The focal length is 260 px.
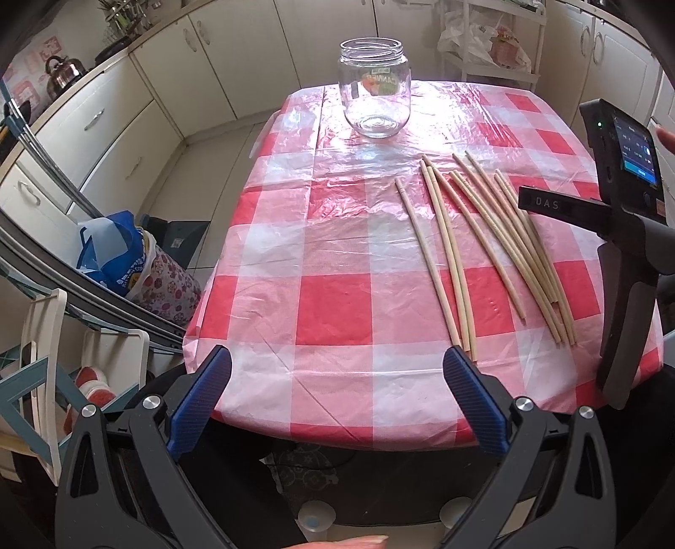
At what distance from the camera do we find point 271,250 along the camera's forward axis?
0.225 metres

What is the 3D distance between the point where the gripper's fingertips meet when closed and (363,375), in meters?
0.052

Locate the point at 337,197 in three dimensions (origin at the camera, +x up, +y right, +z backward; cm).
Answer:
(7.6, 0.2, -24.7)

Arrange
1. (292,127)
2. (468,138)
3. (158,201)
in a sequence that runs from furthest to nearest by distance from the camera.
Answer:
(158,201) > (292,127) > (468,138)

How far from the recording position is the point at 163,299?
0.587m

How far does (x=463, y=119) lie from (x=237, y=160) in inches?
40.33

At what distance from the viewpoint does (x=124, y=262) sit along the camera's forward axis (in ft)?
1.460

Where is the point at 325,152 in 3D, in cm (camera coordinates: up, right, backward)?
(14.4, -1.2, -28.5)

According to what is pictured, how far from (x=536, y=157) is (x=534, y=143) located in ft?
0.123

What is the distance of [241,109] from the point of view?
1062 mm

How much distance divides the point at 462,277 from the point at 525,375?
9.3 centimetres

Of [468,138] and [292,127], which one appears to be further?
[292,127]

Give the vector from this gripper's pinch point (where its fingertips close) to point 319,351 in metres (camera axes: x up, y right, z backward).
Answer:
(-0.020, -0.011, -0.048)

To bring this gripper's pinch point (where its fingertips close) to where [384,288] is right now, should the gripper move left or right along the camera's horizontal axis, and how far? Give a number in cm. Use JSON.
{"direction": "right", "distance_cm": 3.7}

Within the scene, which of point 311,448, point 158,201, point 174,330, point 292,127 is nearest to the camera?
point 292,127

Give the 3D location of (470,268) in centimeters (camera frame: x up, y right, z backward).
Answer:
(0.5, 10.9, -19.1)

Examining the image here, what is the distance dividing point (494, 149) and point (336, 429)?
0.340 metres

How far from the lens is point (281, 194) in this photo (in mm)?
261

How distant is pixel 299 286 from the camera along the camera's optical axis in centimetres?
20.6

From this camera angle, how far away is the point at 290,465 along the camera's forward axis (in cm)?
49.2

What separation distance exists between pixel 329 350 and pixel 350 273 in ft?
0.207

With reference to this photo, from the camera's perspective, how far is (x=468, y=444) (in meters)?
0.137

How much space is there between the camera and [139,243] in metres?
0.469

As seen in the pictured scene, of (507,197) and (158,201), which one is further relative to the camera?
(158,201)

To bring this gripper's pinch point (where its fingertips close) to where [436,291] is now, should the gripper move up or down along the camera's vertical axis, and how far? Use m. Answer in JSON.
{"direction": "up", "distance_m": 0.022}

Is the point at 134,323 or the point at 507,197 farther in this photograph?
the point at 134,323

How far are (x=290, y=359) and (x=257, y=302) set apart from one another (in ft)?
0.182
